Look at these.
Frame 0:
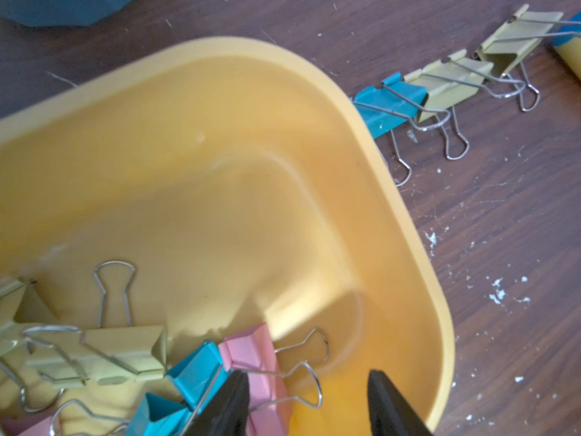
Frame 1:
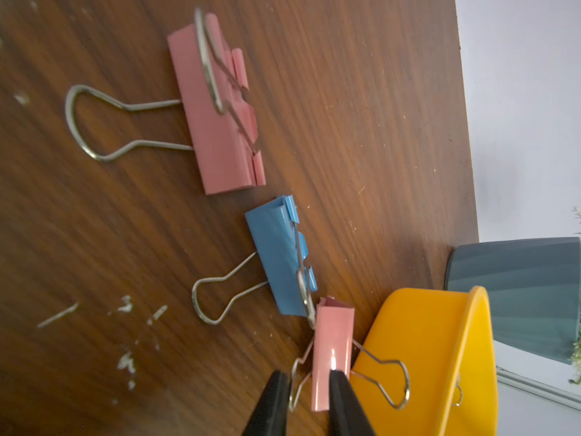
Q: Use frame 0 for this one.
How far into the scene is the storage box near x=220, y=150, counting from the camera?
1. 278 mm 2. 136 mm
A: 2
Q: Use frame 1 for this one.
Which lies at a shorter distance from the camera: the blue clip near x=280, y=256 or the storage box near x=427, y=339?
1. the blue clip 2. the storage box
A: 1
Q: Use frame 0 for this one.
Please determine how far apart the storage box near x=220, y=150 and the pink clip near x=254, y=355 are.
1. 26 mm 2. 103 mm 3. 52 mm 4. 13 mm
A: 2
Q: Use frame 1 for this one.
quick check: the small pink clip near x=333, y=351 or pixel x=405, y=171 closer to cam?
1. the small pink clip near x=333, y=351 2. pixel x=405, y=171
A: 1
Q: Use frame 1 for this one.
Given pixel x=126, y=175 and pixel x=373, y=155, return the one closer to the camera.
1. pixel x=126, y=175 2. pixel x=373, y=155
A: 1
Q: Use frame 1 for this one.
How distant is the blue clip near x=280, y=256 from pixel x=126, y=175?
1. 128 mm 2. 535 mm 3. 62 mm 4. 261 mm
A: 3
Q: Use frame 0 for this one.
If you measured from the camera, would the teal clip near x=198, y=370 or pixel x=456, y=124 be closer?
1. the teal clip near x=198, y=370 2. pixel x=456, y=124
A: 1
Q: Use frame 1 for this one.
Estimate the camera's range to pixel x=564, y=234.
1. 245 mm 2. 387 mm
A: 2
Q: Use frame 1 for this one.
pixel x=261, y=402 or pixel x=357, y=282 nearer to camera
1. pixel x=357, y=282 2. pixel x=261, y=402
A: 2
